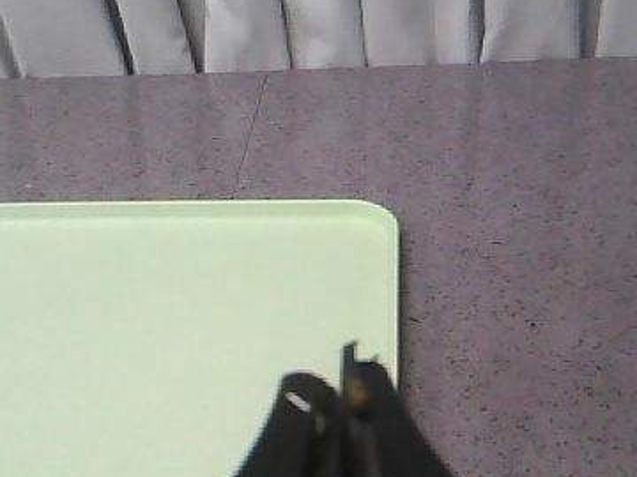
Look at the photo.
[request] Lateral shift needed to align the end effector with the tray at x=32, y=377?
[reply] 155 millimeters to the left.
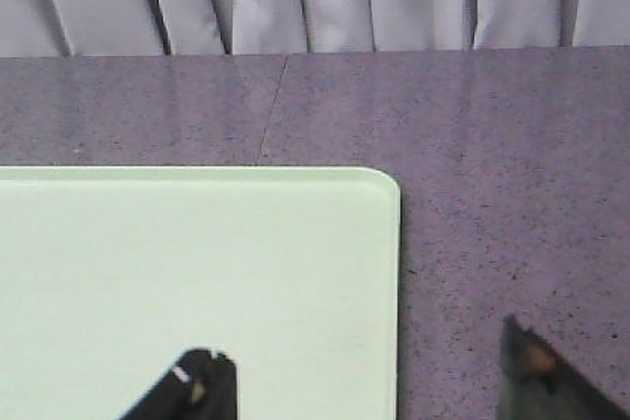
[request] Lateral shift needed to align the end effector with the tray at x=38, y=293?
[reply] 198 millimeters to the left.
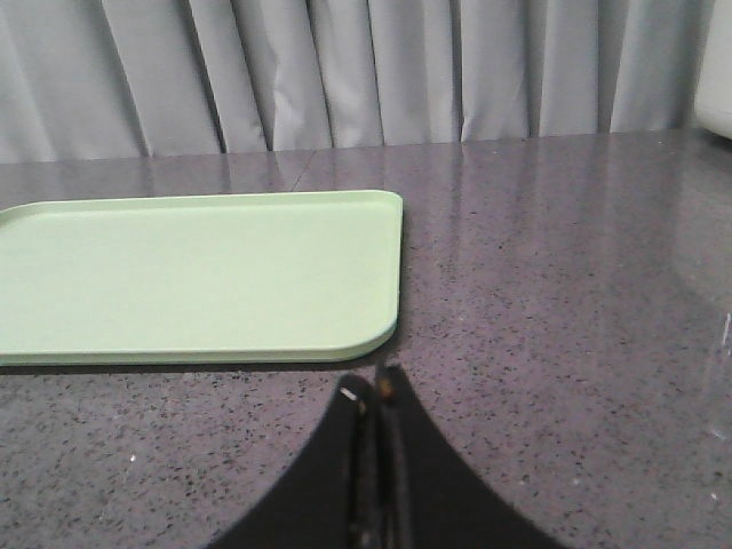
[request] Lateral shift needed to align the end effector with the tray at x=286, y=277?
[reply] 57 millimeters to the left.
